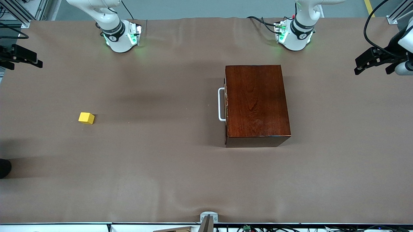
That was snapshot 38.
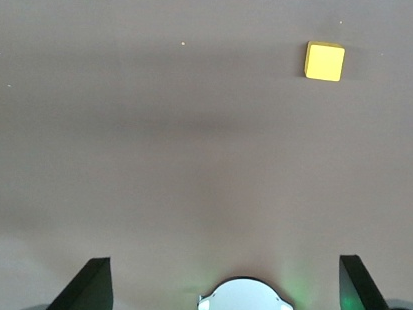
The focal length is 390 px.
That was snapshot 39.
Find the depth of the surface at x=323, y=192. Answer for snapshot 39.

around 677 mm

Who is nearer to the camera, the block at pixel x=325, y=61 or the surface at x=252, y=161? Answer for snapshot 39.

the block at pixel x=325, y=61

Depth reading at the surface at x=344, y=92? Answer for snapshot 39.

around 600 mm

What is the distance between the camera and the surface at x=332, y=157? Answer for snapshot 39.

around 648 mm

